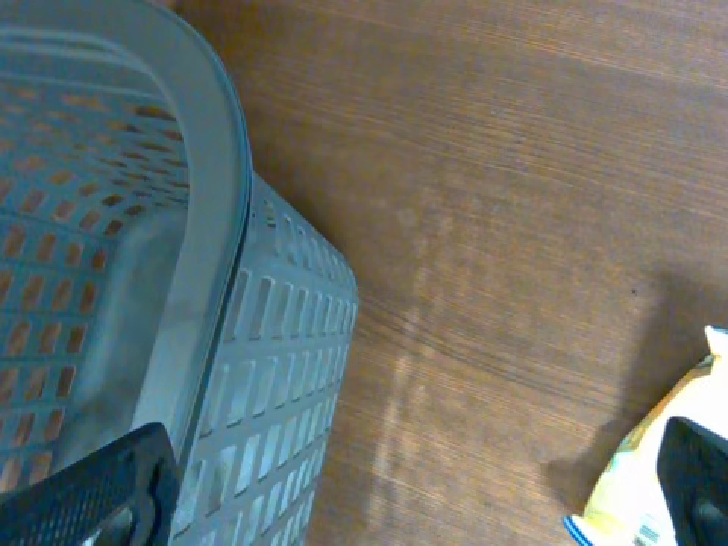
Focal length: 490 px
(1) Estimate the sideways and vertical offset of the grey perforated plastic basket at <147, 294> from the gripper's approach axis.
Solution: 24.3 cm to the left, 13.6 cm down.
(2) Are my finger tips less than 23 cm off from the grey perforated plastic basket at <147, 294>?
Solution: No.
